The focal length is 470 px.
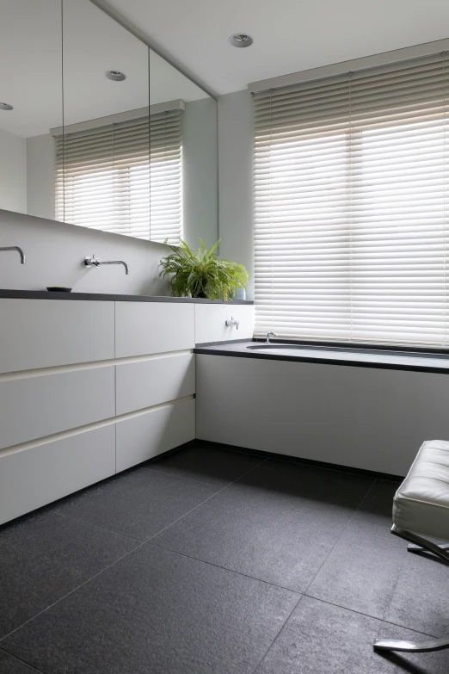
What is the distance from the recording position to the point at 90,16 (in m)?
2.63

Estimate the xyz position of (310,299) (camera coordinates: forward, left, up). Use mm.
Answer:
(3510, -640, 277)

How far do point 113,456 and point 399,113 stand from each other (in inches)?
111

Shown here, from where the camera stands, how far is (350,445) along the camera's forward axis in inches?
97.0

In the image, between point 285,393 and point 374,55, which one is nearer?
point 285,393

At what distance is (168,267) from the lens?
3.36 metres

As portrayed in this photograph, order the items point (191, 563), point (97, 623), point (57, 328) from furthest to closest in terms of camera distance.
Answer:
point (57, 328) → point (191, 563) → point (97, 623)

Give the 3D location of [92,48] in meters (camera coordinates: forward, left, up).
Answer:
(2.66, 0.75, 1.64)

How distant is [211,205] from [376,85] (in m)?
1.43

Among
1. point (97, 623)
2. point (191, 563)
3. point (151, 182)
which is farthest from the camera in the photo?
point (151, 182)

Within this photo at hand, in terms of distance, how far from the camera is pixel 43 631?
4.19 ft

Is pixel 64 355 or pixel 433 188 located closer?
pixel 64 355

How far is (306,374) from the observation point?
2578 millimetres

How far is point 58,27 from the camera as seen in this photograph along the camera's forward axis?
245cm

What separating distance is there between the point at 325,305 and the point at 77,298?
1.94 meters

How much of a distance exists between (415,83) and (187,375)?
2.40 meters

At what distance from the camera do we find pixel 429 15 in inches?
107

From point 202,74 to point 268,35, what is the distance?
668 mm

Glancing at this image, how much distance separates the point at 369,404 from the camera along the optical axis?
7.90ft

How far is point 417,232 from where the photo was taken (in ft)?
10.2

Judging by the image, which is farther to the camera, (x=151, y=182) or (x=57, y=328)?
(x=151, y=182)

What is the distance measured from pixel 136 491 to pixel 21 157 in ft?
5.64

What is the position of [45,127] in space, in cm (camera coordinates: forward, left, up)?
(241, 92, 107)
